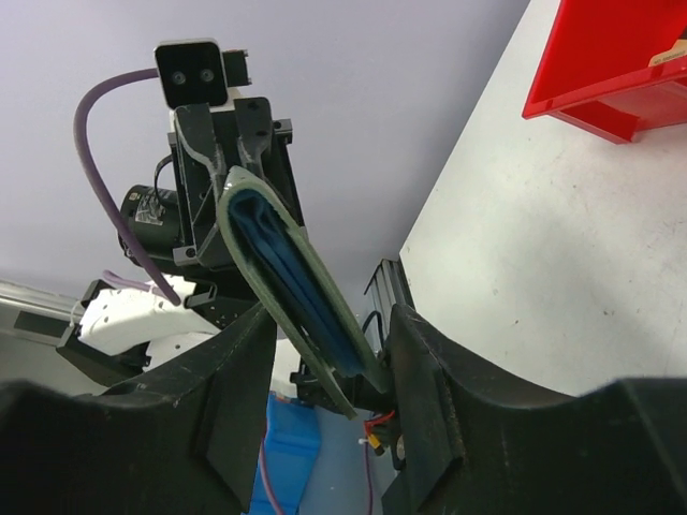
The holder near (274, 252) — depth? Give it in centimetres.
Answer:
11.2 centimetres
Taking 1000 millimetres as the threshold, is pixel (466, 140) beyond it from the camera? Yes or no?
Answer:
No
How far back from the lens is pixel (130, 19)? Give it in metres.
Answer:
0.594 metres
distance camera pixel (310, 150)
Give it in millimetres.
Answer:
709 millimetres
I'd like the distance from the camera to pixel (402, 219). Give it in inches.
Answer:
30.8 inches
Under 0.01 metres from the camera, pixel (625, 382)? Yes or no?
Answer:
No
